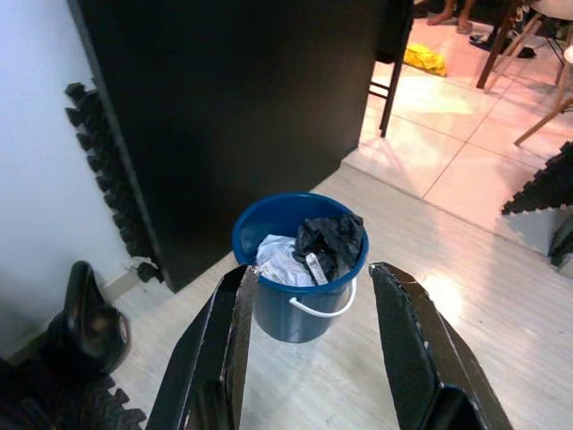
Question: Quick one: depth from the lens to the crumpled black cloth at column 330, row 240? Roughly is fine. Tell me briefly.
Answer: About 34 in from the camera.

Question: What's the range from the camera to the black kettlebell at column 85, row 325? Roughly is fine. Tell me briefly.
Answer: Somewhere near 29 in.

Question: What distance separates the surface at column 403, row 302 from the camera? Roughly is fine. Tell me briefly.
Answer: About 3 in from the camera.

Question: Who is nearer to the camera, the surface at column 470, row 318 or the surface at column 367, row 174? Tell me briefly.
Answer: The closer one is the surface at column 470, row 318.

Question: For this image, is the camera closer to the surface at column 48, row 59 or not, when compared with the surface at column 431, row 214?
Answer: Yes

